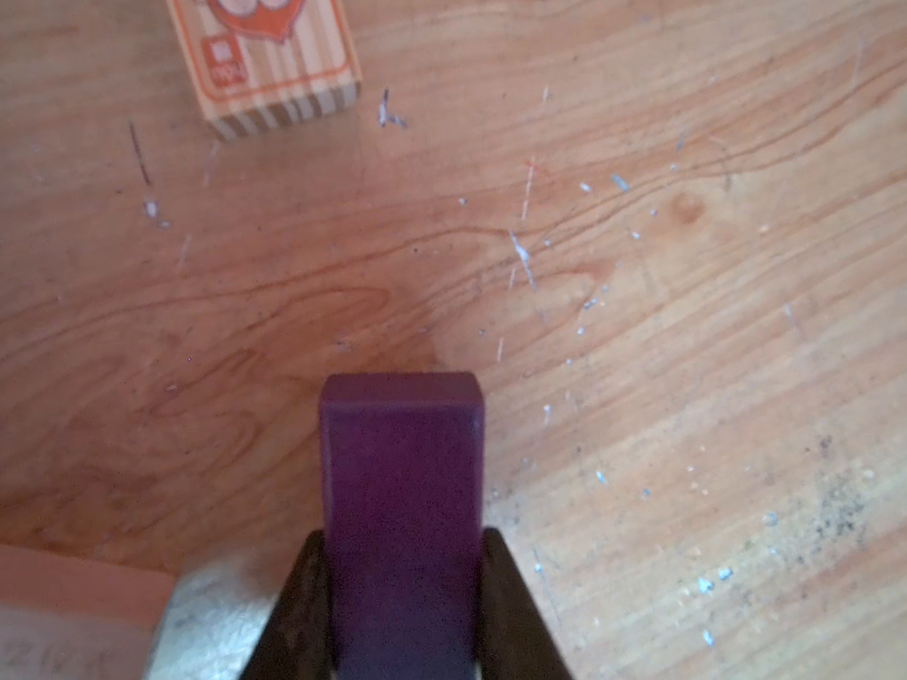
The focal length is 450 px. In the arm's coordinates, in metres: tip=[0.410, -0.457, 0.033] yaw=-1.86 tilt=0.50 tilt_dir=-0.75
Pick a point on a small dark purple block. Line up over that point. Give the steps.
Small dark purple block: at (401, 500)
Going straight down, the gripper lands at: (409, 552)
Offset right in the picture ≈ -0.005 m
Offset up in the picture ≈ 0.017 m
Picture right, in the arm's axes = (cos(yaw), sin(yaw)) = (cos(-1.86), sin(-1.86)) = (-0.285, -0.958)
Picture up, in the arm's axes = (-sin(yaw), cos(yaw)) = (0.958, -0.285)
Move = offset right · picture right + offset up · picture up = -0.005 · (-0.285, -0.958) + 0.017 · (0.958, -0.285) = (0.018, 0.000) m
Goal = tip + move = (0.410, -0.457) + (0.018, 0.000) = (0.428, -0.457) m
Length of the move = √(0.018² + 0.000²) = 0.018 m
Lined up to begin with (within 0.02 m)? 0.018 < 0.02, so yes
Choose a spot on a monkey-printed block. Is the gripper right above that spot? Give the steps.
Monkey-printed block: at (259, 18)
Going straight down, the gripper lands at: (409, 552)
Offset right in the picture ≈ -0.029 m
Offset up in the picture ≈ 0.099 m
Picture right, in the arm's axes = (cos(yaw), sin(yaw)) = (cos(-1.86), sin(-1.86)) = (-0.285, -0.958)
Picture up, in the arm's axes = (-sin(yaw), cos(yaw)) = (0.958, -0.285)
Move = offset right · picture right + offset up · picture up = -0.029 · (-0.285, -0.958) + 0.099 · (0.958, -0.285) = (0.103, 0.000) m
Goal = tip + move = (0.410, -0.457) + (0.103, 0.000) = (0.513, -0.457) m
Length of the move = √(0.103² + 0.000²) = 0.103 m
Lined up (within 0.02 m)? 0.103 ≥ 0.02, so no
